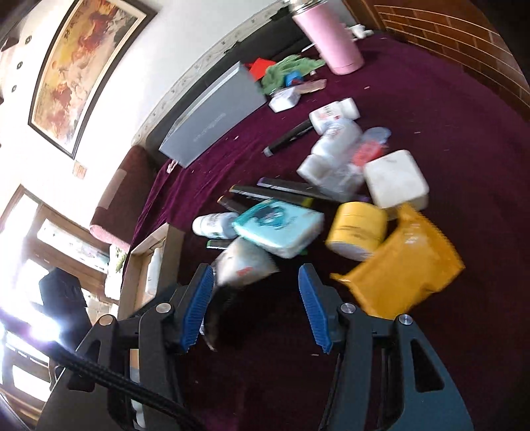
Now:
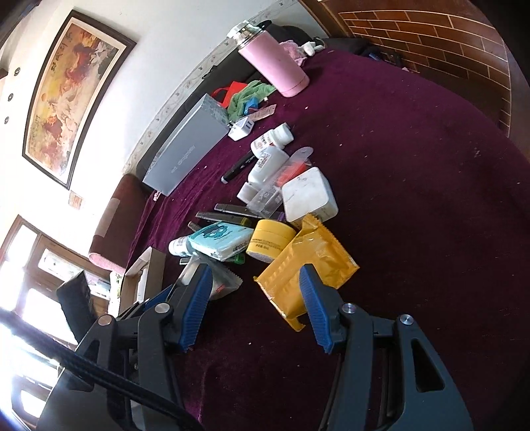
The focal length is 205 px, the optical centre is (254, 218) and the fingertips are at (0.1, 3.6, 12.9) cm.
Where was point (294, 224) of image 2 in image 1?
[385, 213]
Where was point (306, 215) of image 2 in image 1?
[403, 203]
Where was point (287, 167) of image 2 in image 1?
[362, 145]
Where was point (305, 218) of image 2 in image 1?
[404, 208]
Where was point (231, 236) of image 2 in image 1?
[297, 218]
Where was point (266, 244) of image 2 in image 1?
[363, 234]
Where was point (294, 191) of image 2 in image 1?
[382, 174]
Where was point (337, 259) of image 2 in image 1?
[441, 257]
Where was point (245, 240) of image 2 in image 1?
[317, 226]
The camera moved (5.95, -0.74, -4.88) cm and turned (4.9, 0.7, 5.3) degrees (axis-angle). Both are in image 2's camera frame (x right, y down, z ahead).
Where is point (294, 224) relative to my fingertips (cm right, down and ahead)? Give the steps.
Same point in image 1: (385, 213)
Lens distortion: too large to triangulate
Estimated depth ≈ 18.2 cm
Right of the camera = (x - centre x) · depth / focal length = (294 - 254) · 18.2 / 205 = 3.6 cm
Down from the camera = (y - centre y) · depth / focal length = (224 - 218) · 18.2 / 205 = 0.5 cm
From the fingertips = (right, down, depth) - fingertips = (3.6, 0.5, 18.2) - (0.1, 3.6, 12.9) = (3.5, -3.1, 5.3) cm
Between the fingers? no
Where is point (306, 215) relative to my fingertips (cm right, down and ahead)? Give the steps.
Same point in image 1: (403, 203)
Lens distortion: too large to triangulate
Estimated depth ≈ 16.8 cm
Right of the camera = (x - centre x) · depth / focal length = (306 - 254) · 16.8 / 205 = 4.3 cm
Down from the camera = (y - centre y) · depth / focal length = (215 - 218) · 16.8 / 205 = -0.2 cm
From the fingertips = (right, down, depth) - fingertips = (4.3, -0.2, 16.8) - (0.1, 3.6, 12.9) = (4.2, -3.8, 3.9) cm
Between the fingers? no
